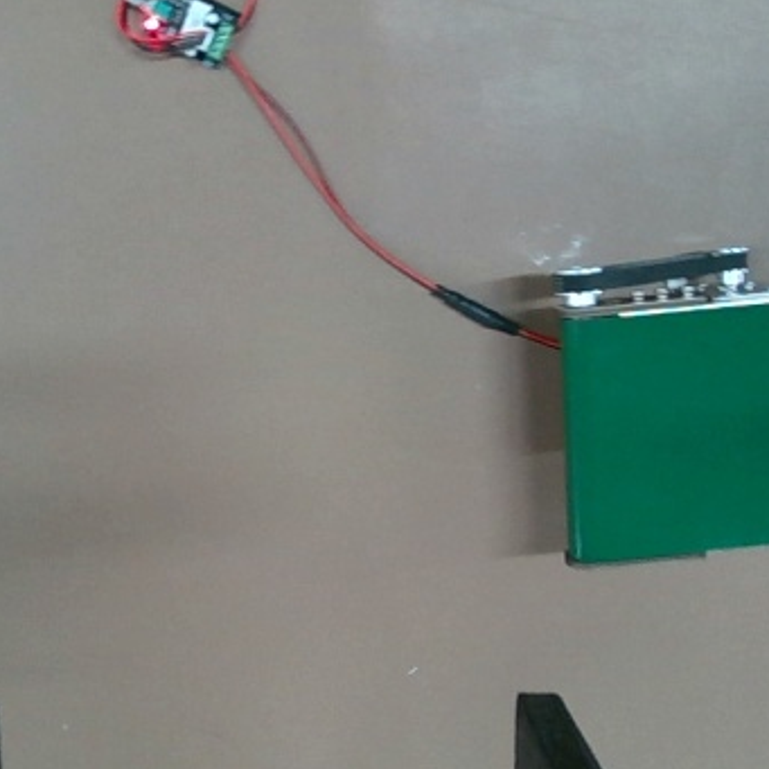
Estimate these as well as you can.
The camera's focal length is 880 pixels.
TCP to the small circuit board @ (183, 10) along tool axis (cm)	36.6
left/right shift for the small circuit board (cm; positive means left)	6.9
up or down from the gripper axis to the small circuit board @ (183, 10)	up
